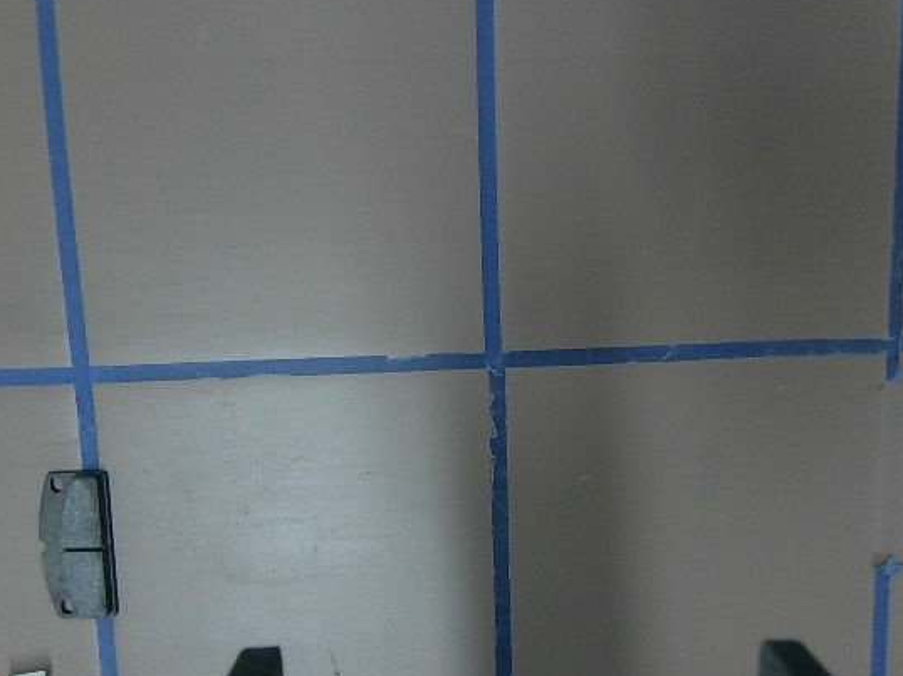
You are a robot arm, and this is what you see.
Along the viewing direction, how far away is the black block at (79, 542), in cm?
45.6
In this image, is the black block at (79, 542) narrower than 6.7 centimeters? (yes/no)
yes
